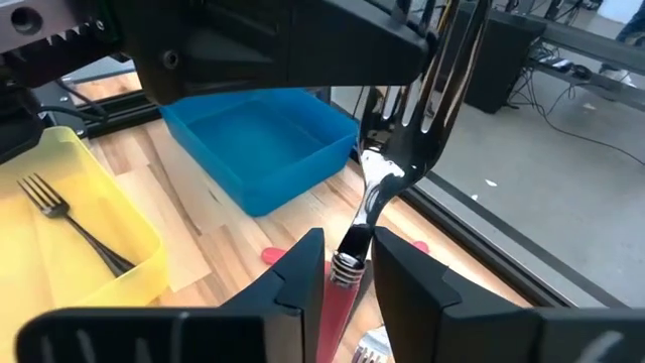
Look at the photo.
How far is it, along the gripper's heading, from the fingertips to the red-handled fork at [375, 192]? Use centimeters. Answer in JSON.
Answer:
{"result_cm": 0.6}
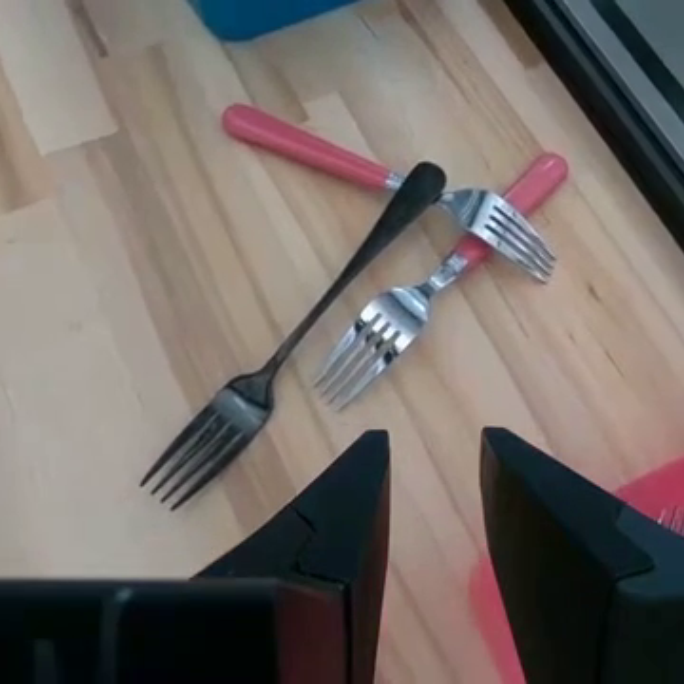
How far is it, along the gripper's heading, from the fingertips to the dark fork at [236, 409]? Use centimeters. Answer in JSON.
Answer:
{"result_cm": 15.3}
